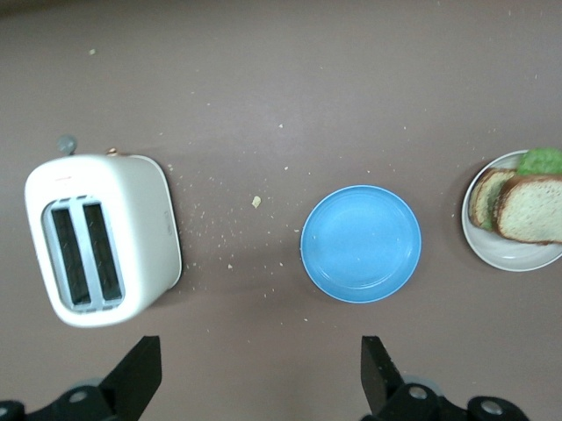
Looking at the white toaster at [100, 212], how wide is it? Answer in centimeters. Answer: Somewhere near 19.4 centimeters.
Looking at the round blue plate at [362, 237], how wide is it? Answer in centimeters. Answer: Somewhere near 19.9 centimeters.
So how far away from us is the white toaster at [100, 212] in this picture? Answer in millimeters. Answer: That's 448 millimeters.
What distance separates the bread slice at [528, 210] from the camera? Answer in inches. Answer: 20.4 inches from the camera.
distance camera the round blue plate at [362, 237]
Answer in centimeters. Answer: Roughly 58.1 centimeters from the viewpoint.
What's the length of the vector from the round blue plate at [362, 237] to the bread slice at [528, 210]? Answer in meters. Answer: Estimated: 0.254 meters.
